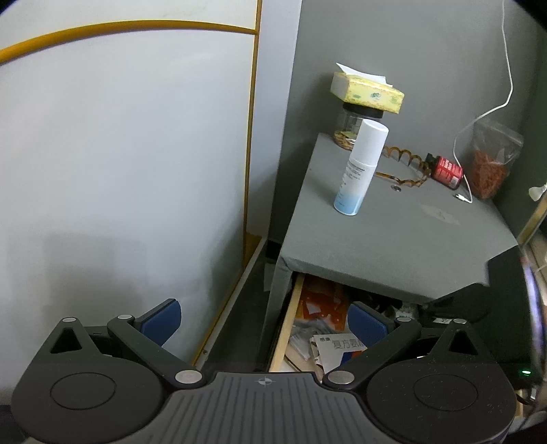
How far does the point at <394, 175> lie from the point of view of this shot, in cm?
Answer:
Roughly 41 cm
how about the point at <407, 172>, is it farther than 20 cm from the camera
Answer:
Yes
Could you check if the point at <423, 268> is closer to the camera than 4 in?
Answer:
No
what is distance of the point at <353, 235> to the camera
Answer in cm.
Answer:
Roughly 27 cm
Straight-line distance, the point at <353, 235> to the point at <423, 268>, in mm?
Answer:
Roughly 97 mm
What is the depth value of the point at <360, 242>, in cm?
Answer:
Roughly 27 cm
